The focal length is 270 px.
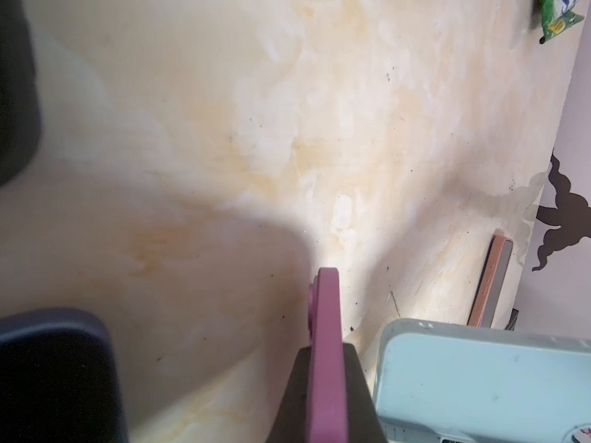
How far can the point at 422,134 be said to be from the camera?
149 mm

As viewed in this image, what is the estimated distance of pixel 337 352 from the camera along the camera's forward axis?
63mm

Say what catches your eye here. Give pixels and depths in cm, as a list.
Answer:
- maroon phone (327, 310): 7.8 cm

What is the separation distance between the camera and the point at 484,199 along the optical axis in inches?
9.85

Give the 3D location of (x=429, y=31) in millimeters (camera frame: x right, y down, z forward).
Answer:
(71, -94, 130)

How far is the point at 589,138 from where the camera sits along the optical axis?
45.2 centimetres

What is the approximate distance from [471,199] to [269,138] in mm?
215

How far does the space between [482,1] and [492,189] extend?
0.555 ft

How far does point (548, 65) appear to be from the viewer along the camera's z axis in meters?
0.297

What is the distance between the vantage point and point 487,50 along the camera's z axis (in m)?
0.178

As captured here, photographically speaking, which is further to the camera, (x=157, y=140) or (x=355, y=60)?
(x=355, y=60)

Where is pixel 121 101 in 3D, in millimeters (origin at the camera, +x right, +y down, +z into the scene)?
(-40, -26, 65)

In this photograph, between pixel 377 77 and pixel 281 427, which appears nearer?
pixel 281 427

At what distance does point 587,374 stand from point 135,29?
8.55 inches

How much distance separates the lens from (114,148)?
6.6 cm

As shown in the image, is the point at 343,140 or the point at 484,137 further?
the point at 484,137

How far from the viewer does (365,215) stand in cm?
13.3

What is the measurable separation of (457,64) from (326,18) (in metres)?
0.116
